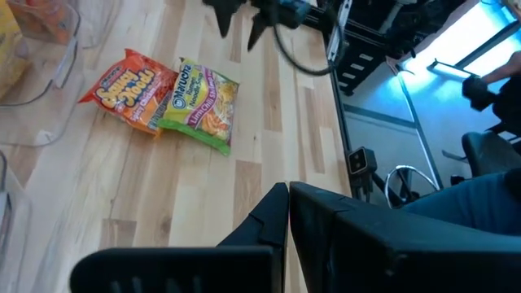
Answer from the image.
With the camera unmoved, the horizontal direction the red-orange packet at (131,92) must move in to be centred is right.
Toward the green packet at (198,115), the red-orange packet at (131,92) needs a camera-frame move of 9.3cm to the right, 3.1cm down and 2.2cm forward.
